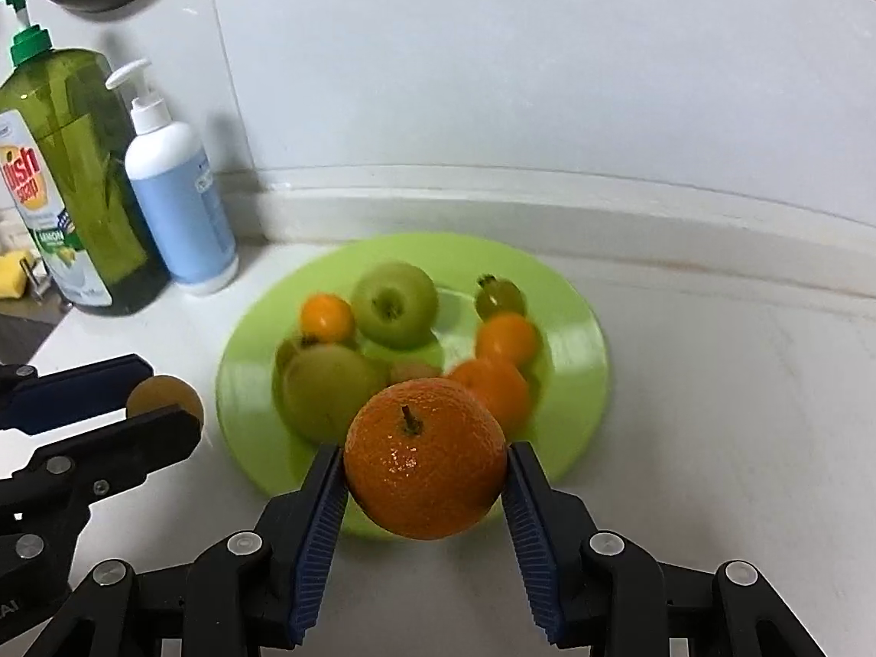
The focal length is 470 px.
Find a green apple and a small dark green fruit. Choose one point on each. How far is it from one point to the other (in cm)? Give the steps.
Green apple: pixel (394, 302), depth ≈ 25.9 cm
Small dark green fruit: pixel (499, 296), depth ≈ 27.4 cm
Offset in the image plane ≈ 6.1 cm
Depth offset = 27.4 - 25.9 = 1.5 cm
Straight-line distance = sqrt(offset in the image plane^2 + depth offset^2) = sqrt(6.1^2 + 1.5^2) = 6.3 cm
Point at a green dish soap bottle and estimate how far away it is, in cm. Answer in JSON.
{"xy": [65, 184], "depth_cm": 25.3}
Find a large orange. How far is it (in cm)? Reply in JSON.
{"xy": [426, 458], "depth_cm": 10.1}
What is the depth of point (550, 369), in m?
0.250
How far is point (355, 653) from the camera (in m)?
0.163
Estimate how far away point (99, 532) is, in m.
0.203
